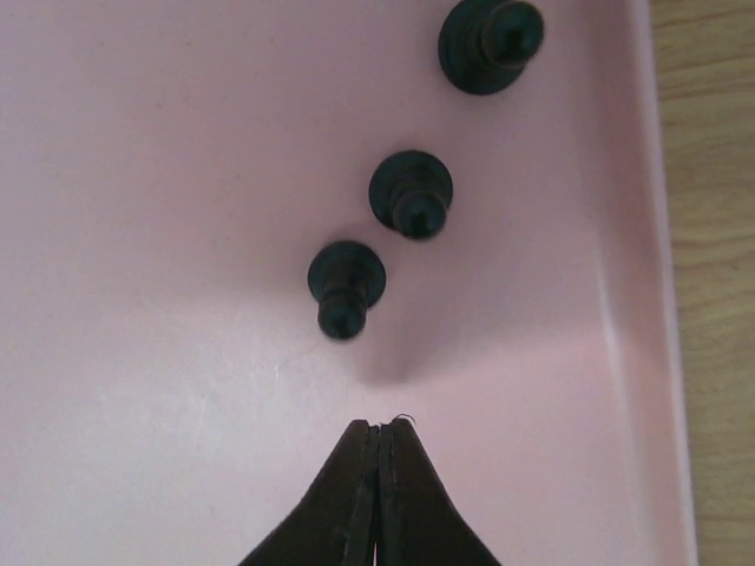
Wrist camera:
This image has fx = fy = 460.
- Is the pink tray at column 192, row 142 higher or lower than the gripper's aim point in the wrist camera, and by what distance (centimeters)? Return JSON. Use signs: + is down.
- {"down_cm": -5.8}
- Is the black pawn at column 347, row 271 higher or lower than the gripper's aim point in the wrist camera, and by what distance (centimeters)? Return JSON. Use signs: + is down.
- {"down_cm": -3.6}
- By how much, and which way, is the pink tray off to the side of the gripper (centimeters)? Return JSON. Use signs: + is left.
- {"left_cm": 3.6}
- Along the line the hand is pointing, how far ahead of the fingertips does the pink tray lie (centimeters)? Return JSON.
- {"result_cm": 1.7}
- In gripper-forward terms, how far away is the black pawn at column 347, row 271 from the tips (centimeters)? Return JSON.
- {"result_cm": 0.8}
- How far to the left or right of where the gripper is pointing is the black pawn at column 347, row 271 (centimeters)? Return JSON. Positive means left.
- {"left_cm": 0.7}
